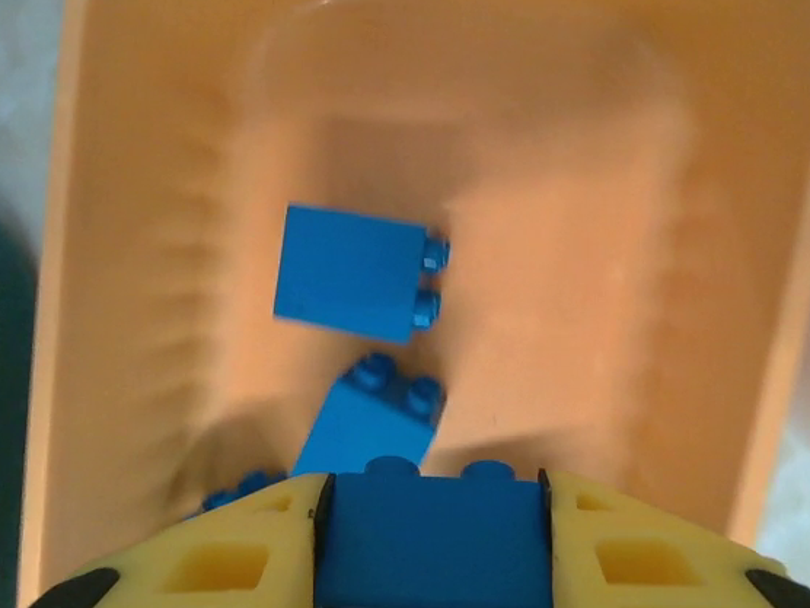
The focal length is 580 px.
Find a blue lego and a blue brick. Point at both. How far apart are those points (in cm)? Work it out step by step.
Blue lego: pixel (353, 273), depth ≈ 15.5 cm
Blue brick: pixel (440, 554), depth ≈ 6.6 cm
Difference across the image ≈ 4.2 cm
Depth difference = 15.5 − 6.6 = 8.9 cm
Distance = √(difference across the image² + depth difference²) = √(4.2² + 8.9²) = 9.8 cm
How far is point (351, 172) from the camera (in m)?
0.184
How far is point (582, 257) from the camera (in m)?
0.178
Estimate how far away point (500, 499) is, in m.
0.073
